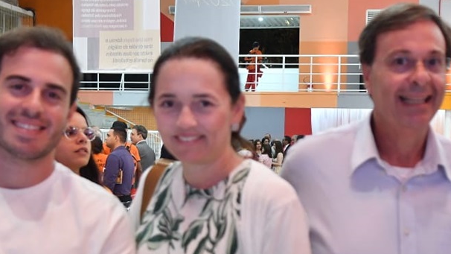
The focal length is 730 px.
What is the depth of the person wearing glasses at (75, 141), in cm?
300.8
